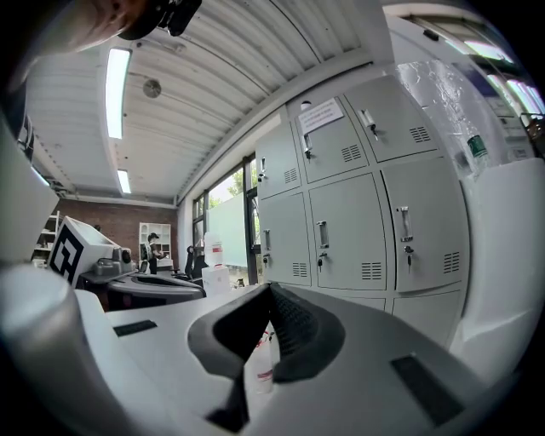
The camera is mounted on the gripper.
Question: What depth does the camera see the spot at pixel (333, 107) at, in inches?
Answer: 18.5 in

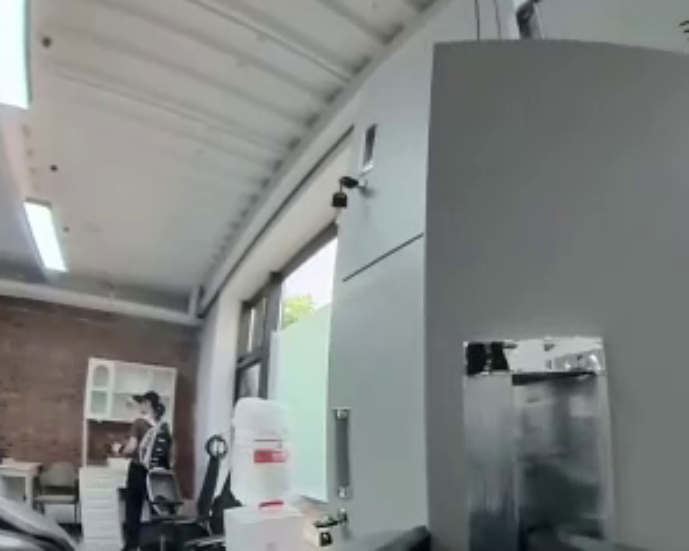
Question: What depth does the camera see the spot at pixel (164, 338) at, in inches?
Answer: 167.5 in

